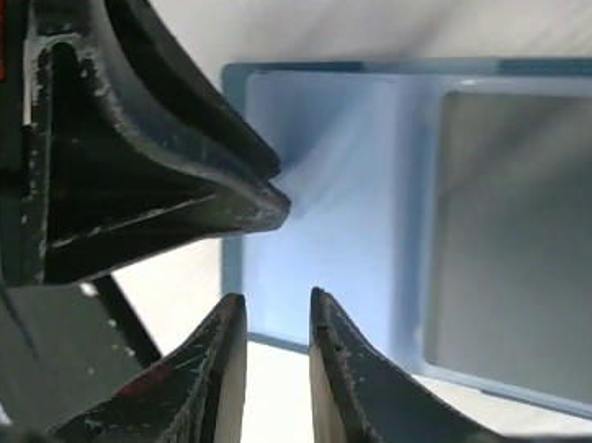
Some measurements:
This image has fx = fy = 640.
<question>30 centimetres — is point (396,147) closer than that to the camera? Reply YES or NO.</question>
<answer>YES</answer>
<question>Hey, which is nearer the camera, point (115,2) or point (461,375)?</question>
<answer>point (115,2)</answer>
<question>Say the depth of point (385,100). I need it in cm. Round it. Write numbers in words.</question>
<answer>twenty centimetres</answer>
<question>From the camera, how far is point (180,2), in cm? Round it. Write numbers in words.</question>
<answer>twenty-four centimetres</answer>
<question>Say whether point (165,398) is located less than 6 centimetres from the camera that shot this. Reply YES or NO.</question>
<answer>NO</answer>
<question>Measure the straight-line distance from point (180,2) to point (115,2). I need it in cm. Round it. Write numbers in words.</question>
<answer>ten centimetres</answer>
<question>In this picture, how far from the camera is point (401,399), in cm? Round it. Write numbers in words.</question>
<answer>nine centimetres</answer>
